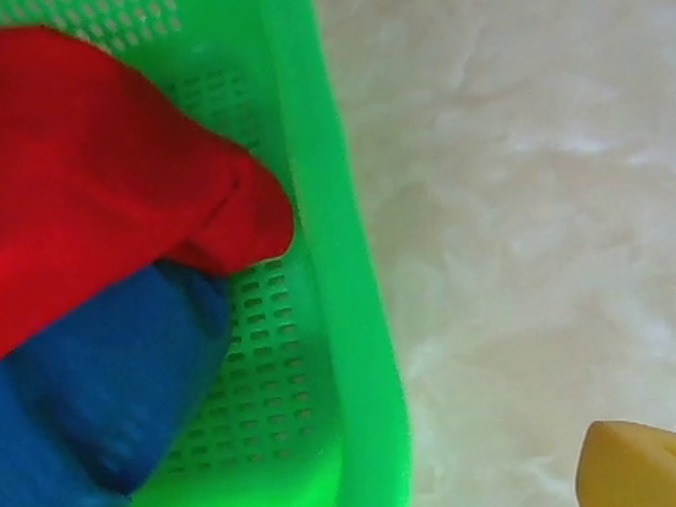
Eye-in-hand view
[request] Would the horizontal pixel coordinate of the centre be larger than that of the dark blue garment at (x=81, y=401)?
[reply] yes
[request] If the image centre were the origin and the x-axis pointed right, would the dark blue garment at (x=81, y=401)'s x value be negative or positive?
[reply] negative
